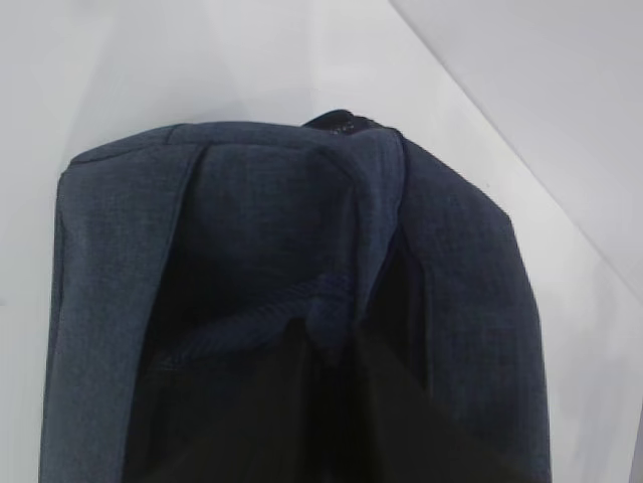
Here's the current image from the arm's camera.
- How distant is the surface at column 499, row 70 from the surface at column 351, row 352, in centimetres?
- Roughly 36.3 centimetres in a straight line.
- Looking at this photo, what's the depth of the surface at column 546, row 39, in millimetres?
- Close to 357 millimetres.
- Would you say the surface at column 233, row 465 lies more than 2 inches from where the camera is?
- Yep
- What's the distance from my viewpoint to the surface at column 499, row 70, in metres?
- It's 0.402 metres away.
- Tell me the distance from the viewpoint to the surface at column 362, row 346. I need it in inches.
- Estimated at 4.0 inches.
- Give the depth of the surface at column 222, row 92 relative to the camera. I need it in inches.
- Around 11.3 inches.
